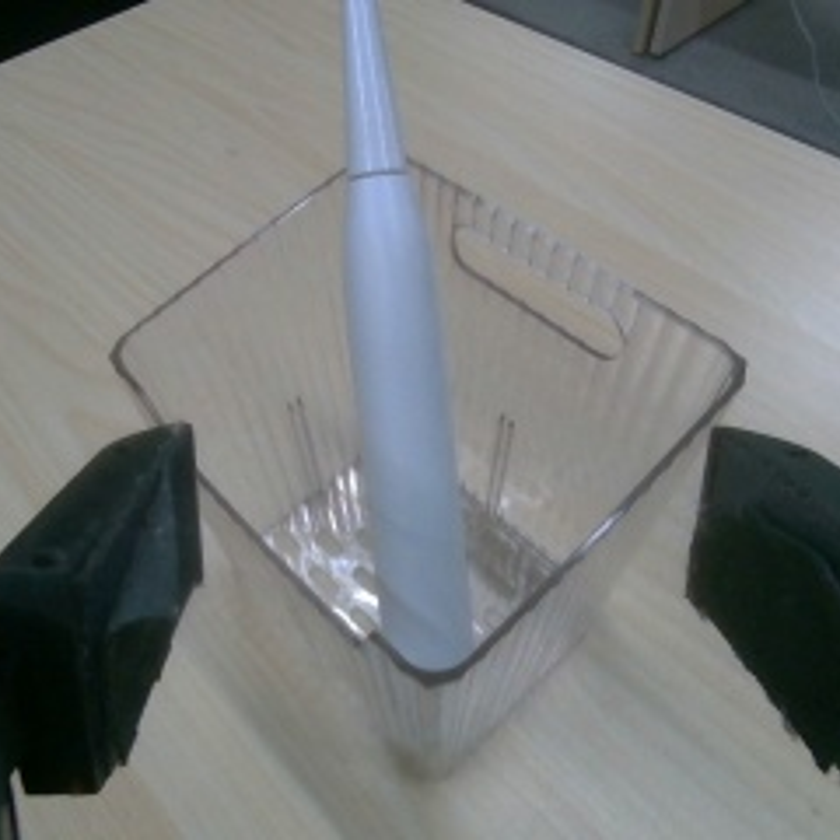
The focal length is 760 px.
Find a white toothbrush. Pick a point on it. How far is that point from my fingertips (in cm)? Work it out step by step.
Where the fingertips would meet: pixel (436, 464), depth ~ 11.2 cm
White toothbrush: pixel (400, 421), depth ~ 17.2 cm
Forward = object depth - fingertip depth = 17.2 - 11.2 = 6.0 cm
Right of the fingertips ~ -0.3 cm
Down from the fingertips ~ -0.6 cm
Straight-line distance = sqrt(forward**2 + right**2 + down**2) = sqrt(6.0**2 + (-0.3)**2 + (-0.6)**2) = 6.0 cm
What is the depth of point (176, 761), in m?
0.219
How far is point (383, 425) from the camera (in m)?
0.174
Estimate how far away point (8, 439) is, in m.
0.292
